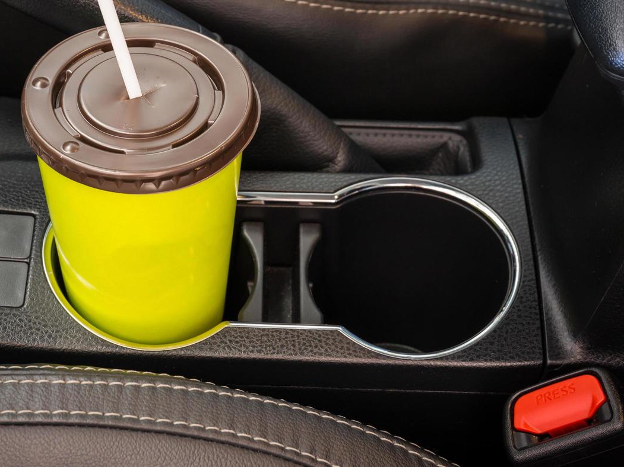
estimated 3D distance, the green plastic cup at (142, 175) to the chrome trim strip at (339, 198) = 6.7 inches
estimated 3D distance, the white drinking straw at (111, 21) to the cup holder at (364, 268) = 8.7 inches
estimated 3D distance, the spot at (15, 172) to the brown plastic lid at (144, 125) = 6.2 inches
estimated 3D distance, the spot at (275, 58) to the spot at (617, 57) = 9.4 inches
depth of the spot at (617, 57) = 18.0 inches
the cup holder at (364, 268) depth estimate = 24.8 inches
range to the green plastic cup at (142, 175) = 17.6 inches
